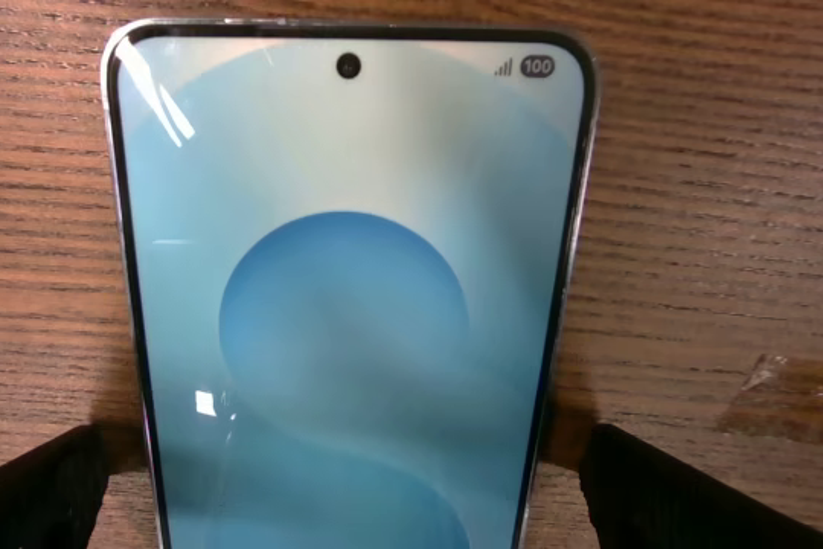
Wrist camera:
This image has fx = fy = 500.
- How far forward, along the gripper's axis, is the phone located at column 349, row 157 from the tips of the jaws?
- The phone located at column 349, row 157: 0.5 cm.
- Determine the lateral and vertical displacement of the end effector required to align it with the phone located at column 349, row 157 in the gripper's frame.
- It needs 0.1 cm right and 5.5 cm up.
